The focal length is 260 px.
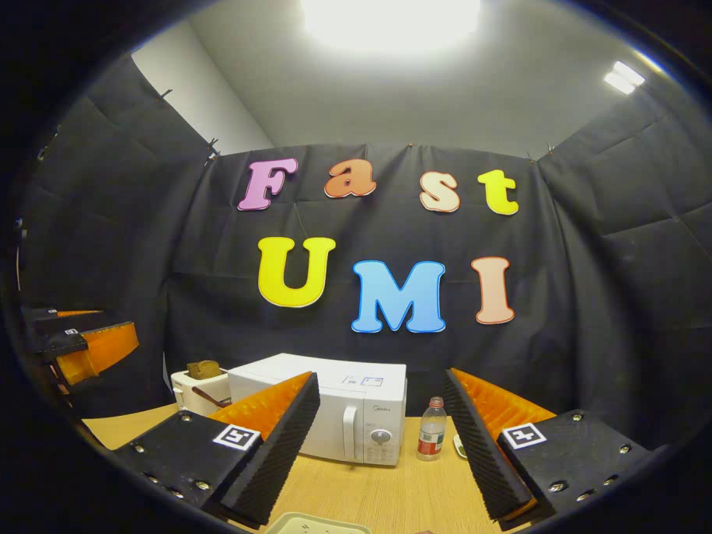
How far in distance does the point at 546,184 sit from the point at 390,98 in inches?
62.33

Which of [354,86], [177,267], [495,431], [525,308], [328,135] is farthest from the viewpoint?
[328,135]

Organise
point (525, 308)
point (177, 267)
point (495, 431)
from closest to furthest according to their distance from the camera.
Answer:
1. point (495, 431)
2. point (525, 308)
3. point (177, 267)

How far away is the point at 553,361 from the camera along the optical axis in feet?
2.130

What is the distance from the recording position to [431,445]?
0.411m

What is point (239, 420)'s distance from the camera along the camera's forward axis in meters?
0.084

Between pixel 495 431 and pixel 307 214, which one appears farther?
pixel 307 214

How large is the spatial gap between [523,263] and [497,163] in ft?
1.865

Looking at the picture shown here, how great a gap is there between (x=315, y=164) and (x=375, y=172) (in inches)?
11.63

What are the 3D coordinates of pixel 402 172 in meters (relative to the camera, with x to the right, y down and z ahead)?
(0.196, -0.472, 1.013)

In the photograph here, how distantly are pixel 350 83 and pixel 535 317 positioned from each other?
2.240 metres

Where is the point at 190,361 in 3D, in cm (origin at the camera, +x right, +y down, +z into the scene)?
(-78.1, 47.8, 88.7)

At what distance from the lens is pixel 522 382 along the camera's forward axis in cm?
69.4

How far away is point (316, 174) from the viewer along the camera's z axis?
3.501ft

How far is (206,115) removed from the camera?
1.402 meters

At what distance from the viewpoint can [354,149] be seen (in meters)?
1.087

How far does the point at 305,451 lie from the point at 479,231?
101.1 centimetres

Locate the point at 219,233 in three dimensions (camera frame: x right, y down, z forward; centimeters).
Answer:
(-64.1, -17.7, 103.2)

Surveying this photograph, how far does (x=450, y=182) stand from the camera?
0.966 meters

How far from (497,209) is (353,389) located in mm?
931

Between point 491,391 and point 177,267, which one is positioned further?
point 177,267

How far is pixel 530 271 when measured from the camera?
0.799 metres

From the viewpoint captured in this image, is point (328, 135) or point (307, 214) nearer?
point (307, 214)
